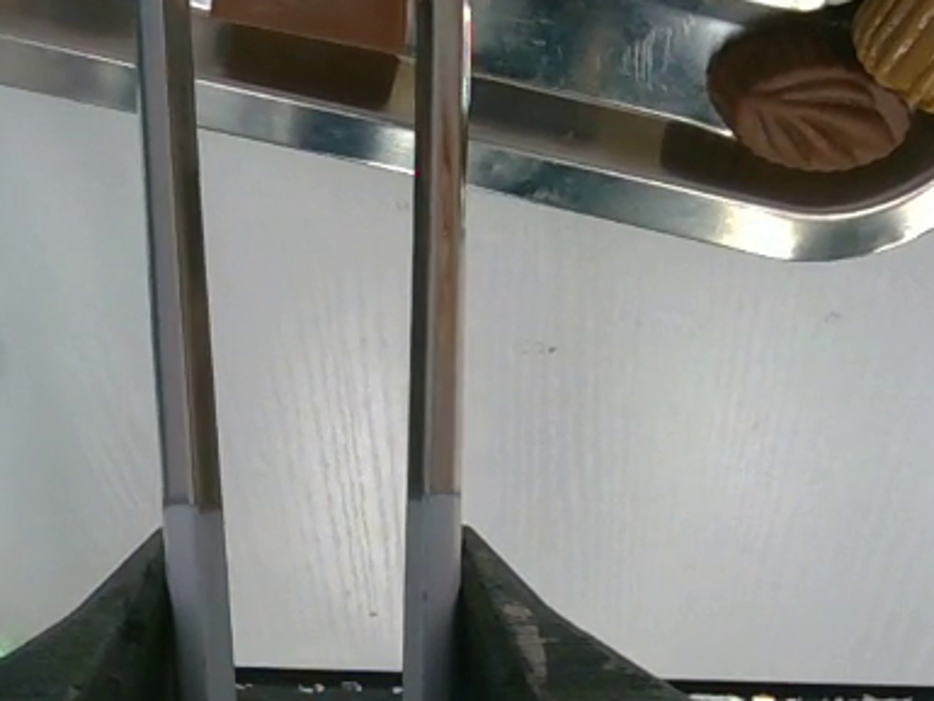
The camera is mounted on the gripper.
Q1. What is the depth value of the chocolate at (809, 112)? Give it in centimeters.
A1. 19.1 cm.

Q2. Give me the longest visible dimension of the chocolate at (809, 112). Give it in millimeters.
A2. 33 mm.

